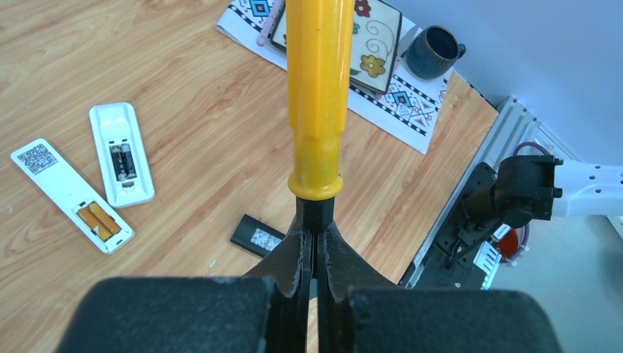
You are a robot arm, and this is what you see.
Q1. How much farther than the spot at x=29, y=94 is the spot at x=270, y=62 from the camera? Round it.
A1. It's 13 centimeters deeper.

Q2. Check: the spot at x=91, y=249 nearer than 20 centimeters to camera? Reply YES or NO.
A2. NO

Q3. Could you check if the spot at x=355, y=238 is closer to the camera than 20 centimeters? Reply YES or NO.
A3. NO

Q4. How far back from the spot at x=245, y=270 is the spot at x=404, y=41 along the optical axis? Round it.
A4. The gap is 22 centimeters.

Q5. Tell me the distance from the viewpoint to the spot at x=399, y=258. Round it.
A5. I'd say 47 centimeters.

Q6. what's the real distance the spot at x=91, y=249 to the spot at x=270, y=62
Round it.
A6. approx 35 centimeters

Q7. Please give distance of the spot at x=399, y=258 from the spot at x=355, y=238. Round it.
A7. roughly 7 centimeters

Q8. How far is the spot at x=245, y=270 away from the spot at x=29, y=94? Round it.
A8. They're about 34 centimeters apart.

